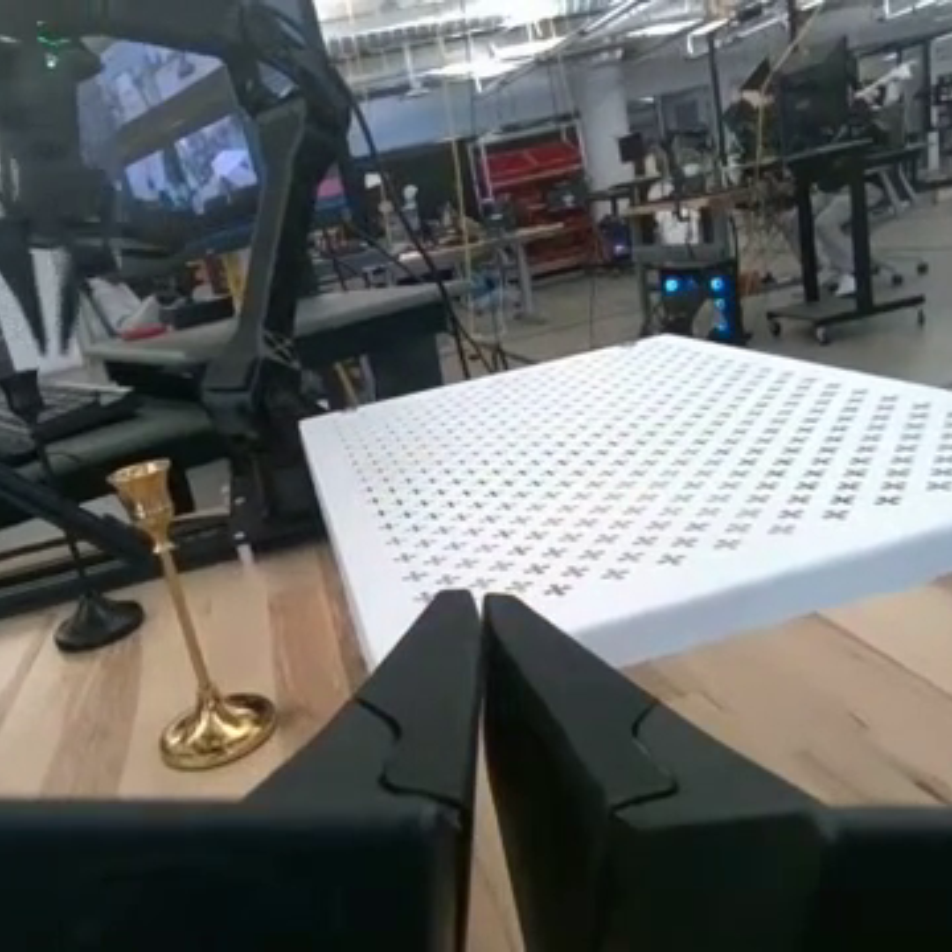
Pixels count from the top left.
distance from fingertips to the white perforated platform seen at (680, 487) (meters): 0.19
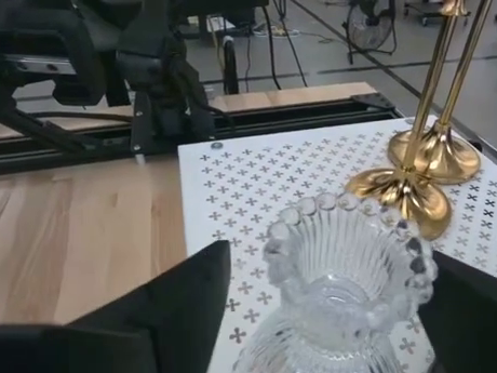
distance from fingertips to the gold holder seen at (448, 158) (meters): 0.18
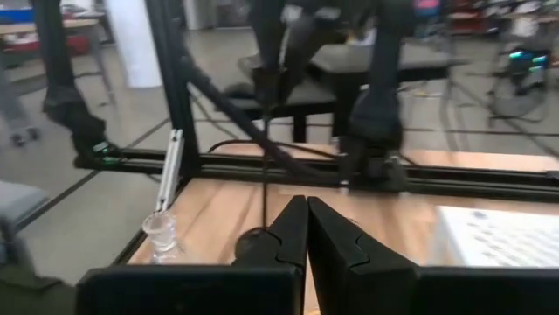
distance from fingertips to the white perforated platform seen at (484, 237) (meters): 0.19
